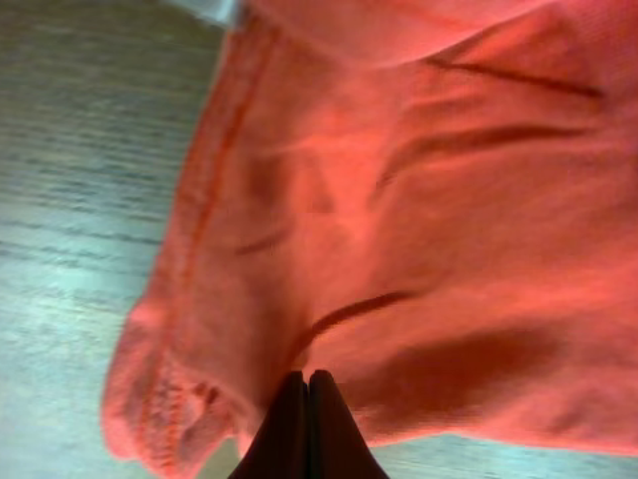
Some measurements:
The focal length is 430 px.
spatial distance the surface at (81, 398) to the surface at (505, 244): 15.4 cm
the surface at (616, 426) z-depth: 13.1 cm
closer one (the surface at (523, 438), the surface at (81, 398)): The surface at (523, 438)
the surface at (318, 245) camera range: 11.4 cm
